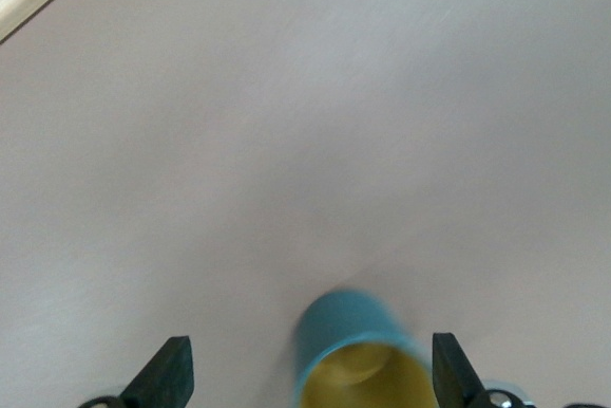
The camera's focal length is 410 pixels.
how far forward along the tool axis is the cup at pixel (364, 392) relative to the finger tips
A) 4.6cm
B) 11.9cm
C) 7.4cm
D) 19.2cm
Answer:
B)
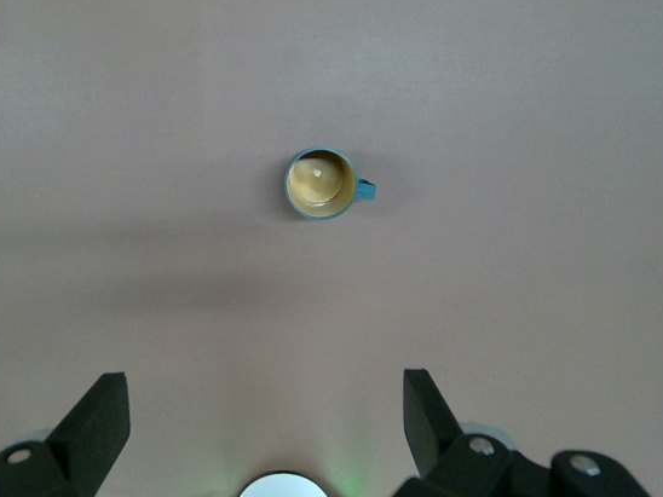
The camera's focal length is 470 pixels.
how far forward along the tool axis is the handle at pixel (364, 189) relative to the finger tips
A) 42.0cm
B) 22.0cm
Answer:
A)
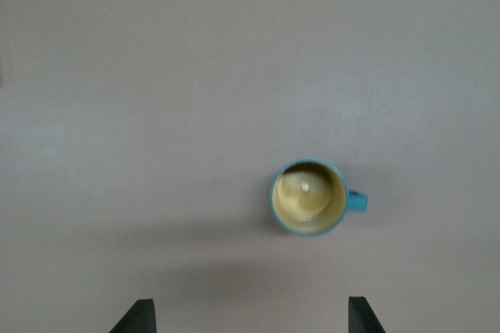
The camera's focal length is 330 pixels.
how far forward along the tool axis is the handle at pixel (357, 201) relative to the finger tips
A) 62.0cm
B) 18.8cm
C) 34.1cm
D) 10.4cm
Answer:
B)
